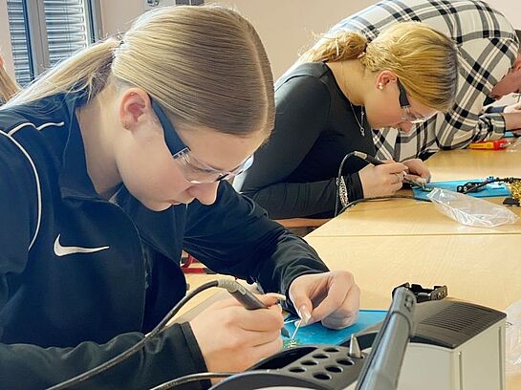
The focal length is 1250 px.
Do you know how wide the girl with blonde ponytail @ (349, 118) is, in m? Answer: Approximately 0.34m.
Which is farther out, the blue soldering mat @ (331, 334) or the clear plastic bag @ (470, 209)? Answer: The clear plastic bag.
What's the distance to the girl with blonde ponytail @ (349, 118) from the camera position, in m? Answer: Approximately 2.68m.
